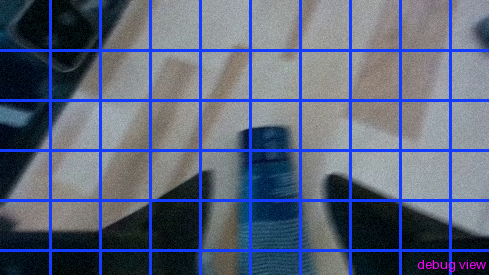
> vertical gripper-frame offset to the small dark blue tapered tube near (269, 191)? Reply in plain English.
You need 1.4 cm down.
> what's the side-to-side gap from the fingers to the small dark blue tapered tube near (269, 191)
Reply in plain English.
0.2 cm right, roughly.
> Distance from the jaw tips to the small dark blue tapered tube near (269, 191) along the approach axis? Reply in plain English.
1.3 cm along the approach axis.
